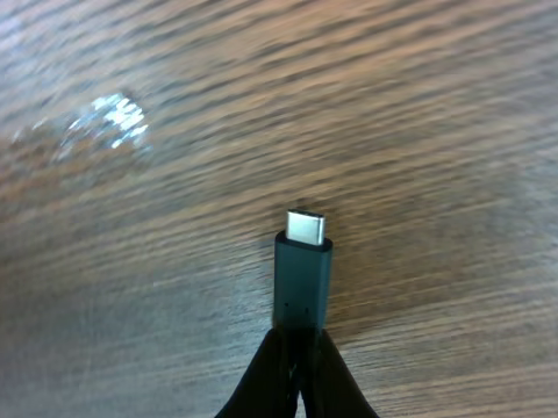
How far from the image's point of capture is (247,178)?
8.1 cm

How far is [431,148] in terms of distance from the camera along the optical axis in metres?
0.072

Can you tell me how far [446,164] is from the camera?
0.073 m

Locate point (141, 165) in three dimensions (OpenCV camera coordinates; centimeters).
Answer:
(-3.0, -0.9, 8.3)

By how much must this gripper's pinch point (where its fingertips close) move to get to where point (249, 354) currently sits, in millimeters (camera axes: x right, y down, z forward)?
(-13, 5, 8)

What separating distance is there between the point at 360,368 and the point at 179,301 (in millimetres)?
51

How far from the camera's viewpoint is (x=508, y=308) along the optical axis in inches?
3.35

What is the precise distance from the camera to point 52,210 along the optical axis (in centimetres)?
9.2

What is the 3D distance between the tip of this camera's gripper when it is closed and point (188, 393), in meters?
0.041

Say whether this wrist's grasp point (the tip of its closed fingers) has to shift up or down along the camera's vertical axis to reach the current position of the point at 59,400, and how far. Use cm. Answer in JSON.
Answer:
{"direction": "down", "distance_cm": 2.6}

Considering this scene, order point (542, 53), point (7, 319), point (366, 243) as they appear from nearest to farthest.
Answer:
point (542, 53) → point (366, 243) → point (7, 319)

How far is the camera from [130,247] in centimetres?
9.3

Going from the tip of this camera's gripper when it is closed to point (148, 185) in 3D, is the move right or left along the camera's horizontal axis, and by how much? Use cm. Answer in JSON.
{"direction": "left", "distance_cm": 3.4}

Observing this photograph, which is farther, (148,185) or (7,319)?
(7,319)

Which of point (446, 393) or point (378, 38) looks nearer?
point (378, 38)

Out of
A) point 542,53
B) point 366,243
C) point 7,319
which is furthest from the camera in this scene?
point 7,319

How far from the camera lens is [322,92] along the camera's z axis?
0.234 feet

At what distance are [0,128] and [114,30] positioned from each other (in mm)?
36

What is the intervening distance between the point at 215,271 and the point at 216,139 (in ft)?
0.107

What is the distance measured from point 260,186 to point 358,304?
38 mm

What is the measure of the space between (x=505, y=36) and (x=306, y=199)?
47 millimetres

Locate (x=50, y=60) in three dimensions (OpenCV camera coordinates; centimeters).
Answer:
(-4.5, -2.9, 7.6)

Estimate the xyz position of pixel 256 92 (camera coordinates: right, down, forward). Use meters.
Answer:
(-0.004, -0.023, 0.073)

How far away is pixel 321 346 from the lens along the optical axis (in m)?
0.079

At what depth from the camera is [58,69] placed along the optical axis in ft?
0.252

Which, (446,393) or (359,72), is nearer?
(359,72)
